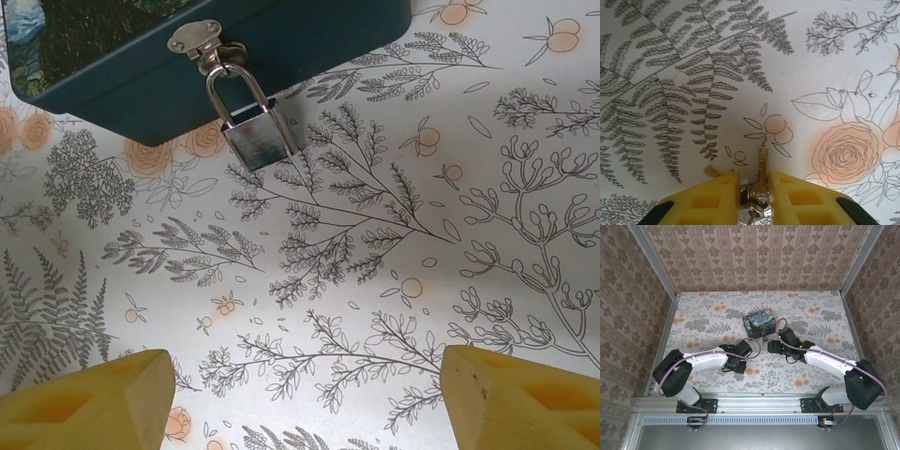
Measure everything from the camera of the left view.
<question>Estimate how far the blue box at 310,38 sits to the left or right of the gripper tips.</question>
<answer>0.003 metres right</answer>
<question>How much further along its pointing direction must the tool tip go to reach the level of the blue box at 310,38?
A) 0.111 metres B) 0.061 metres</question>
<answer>A</answer>
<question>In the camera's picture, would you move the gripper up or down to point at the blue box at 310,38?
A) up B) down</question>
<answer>A</answer>
